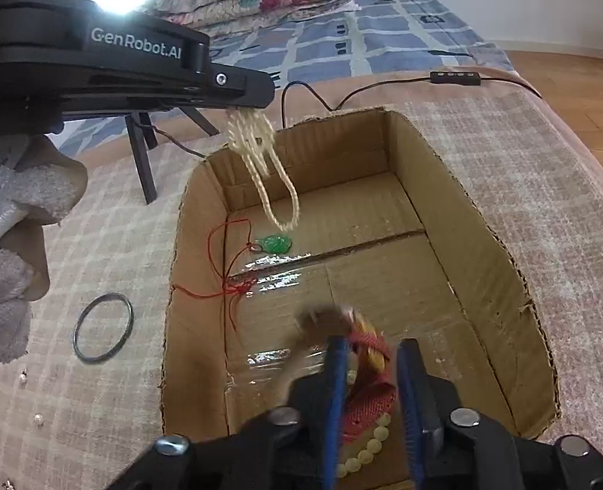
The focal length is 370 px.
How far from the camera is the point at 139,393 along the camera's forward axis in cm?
22.7

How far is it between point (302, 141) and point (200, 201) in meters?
0.095

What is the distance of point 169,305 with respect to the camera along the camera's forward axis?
189mm

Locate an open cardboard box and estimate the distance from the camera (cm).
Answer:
(487, 254), 17.3 cm

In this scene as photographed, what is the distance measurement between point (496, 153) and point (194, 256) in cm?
28.0

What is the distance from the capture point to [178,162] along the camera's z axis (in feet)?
1.425

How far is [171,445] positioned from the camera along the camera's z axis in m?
0.067

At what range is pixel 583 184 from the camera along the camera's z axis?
23.8 centimetres

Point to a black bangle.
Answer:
[103, 319]

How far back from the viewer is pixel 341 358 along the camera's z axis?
0.330ft

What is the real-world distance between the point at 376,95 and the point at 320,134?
19.4cm

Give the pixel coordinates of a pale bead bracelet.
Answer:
(363,455)

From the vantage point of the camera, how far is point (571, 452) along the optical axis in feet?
0.167

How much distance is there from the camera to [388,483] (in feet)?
0.490

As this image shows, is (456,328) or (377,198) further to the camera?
(377,198)

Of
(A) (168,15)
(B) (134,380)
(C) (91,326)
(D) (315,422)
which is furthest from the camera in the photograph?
(A) (168,15)

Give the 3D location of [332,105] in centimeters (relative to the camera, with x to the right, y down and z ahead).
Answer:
(3.5, -17.6, 43.8)

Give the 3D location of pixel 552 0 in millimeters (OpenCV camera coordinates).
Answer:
(1033, -1107, 1045)

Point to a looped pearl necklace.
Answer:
[268, 171]

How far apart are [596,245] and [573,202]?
1.87 inches

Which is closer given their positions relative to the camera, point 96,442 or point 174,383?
point 174,383
